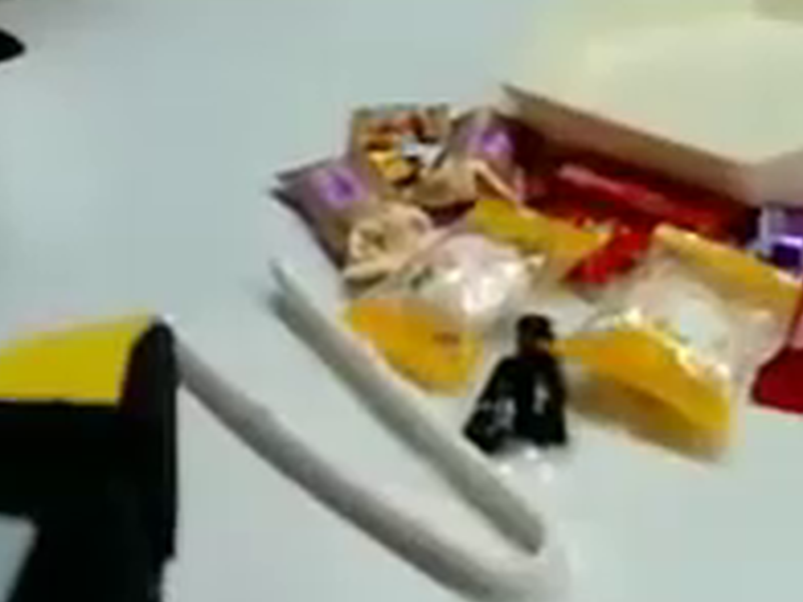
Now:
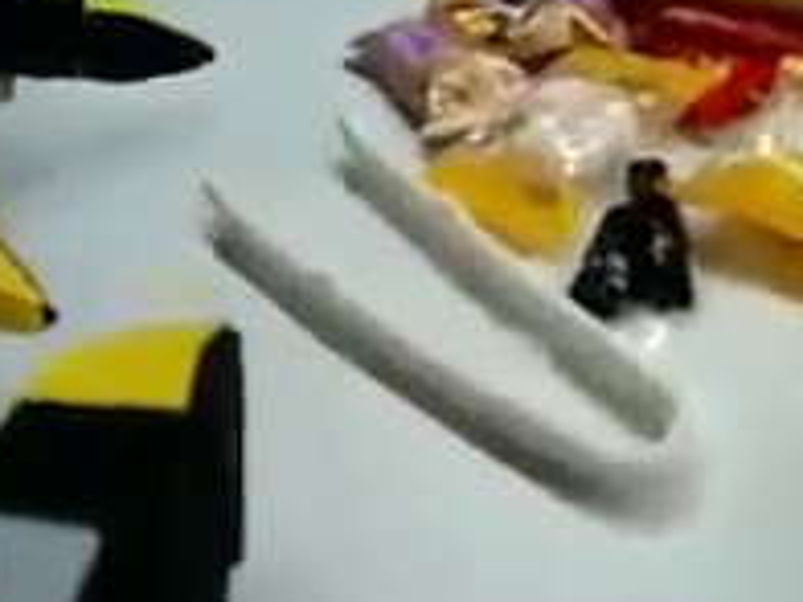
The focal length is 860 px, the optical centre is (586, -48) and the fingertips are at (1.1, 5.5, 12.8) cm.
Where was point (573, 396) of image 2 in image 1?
[465, 514]
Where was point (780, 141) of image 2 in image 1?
[646, 310]
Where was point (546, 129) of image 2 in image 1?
[450, 283]
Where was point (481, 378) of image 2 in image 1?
[391, 496]
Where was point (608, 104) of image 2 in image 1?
[503, 263]
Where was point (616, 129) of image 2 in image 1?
[509, 287]
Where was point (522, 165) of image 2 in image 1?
[429, 313]
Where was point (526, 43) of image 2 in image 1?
[436, 191]
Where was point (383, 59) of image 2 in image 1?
[308, 196]
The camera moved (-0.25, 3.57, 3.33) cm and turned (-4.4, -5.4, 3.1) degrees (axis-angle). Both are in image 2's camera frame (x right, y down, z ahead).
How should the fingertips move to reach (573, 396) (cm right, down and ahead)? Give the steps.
In image 1: (465, 514)
Lens distortion: too large to triangulate
Estimated depth ≈ 14.7 cm
Right of the camera ≈ -0.3 cm
Down from the camera ≈ 8.4 cm
From the fingertips = (right, down, depth) - fingertips = (-0.3, 8.4, 14.7) - (1.1, 5.5, 12.8) = (-1.4, 2.9, 1.9) cm
Between the fingers? no
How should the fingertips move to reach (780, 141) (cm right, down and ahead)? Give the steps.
In image 1: (646, 310)
Lens distortion: too large to triangulate
Estimated depth ≈ 19.1 cm
Right of the camera ≈ 4.5 cm
Down from the camera ≈ 4.4 cm
From the fingertips = (right, down, depth) - fingertips = (4.5, 4.4, 19.1) - (1.1, 5.5, 12.8) = (3.4, -1.1, 6.3) cm
Between the fingers? no
